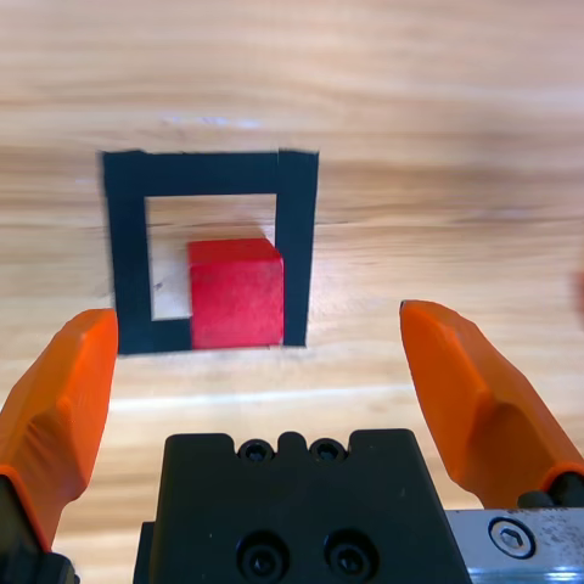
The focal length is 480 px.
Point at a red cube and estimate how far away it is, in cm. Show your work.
Pixel: (237, 295)
Endpoints: (191, 295), (282, 291)
Size in pixels = sqrt((282 - 191)**2 + (295 - 291)**2) = 91 px
Real size ~ 3.8 cm
Distance = focal length * real size / size in pixels = 480 * 3.8 / 91 = 20.0 cm
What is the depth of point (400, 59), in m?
0.219
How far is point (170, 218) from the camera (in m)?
0.232
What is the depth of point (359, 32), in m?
0.213
